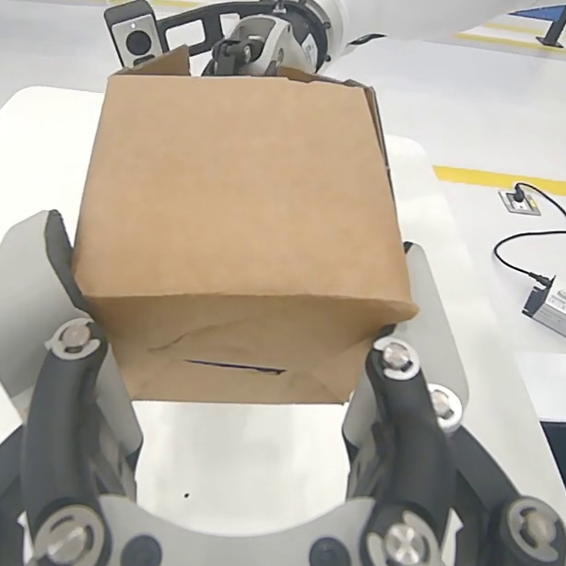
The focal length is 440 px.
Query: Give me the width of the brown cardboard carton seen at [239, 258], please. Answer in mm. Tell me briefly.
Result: 76 millimetres, roughly.
